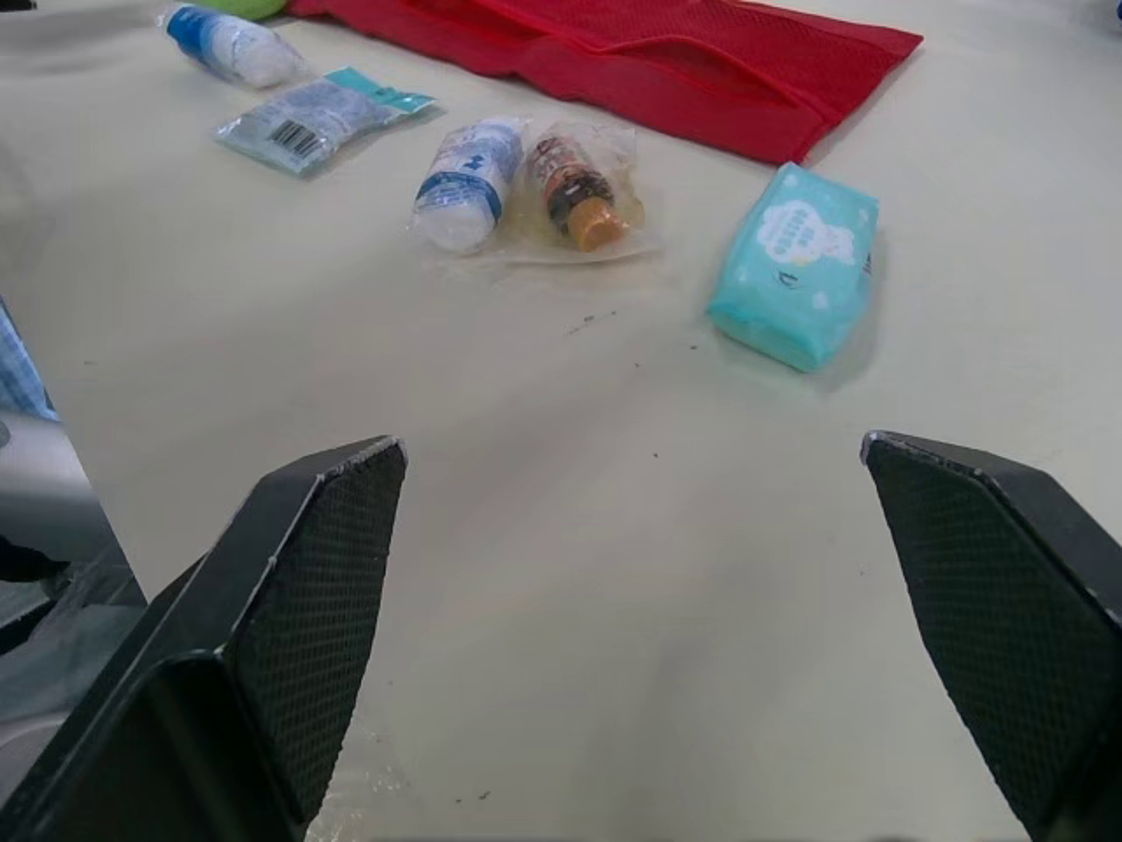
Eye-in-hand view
Query: 70mm wide hole, the wipes pack at (798, 265) pass or not
(Y/N)
Result: Y
